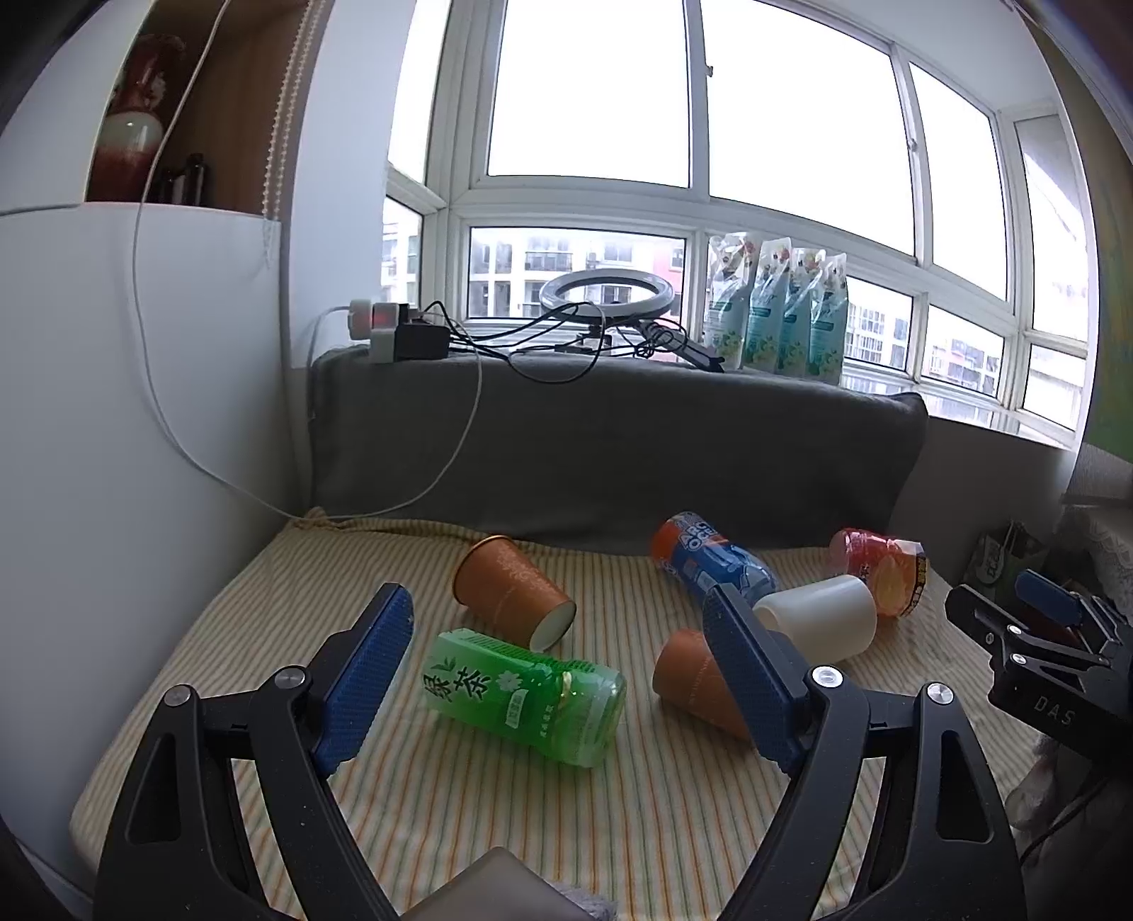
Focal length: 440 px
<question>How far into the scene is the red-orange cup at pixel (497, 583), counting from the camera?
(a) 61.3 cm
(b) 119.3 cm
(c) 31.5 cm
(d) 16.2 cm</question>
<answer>(c)</answer>
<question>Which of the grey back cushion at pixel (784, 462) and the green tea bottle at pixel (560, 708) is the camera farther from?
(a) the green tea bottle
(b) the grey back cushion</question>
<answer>(b)</answer>
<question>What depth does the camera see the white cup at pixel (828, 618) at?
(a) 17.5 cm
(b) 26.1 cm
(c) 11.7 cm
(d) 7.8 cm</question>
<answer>(b)</answer>
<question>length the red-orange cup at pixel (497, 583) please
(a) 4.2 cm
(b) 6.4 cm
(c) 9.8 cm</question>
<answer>(c)</answer>
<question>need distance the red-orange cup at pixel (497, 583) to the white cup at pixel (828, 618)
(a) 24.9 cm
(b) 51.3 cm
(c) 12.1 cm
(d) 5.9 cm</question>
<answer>(a)</answer>
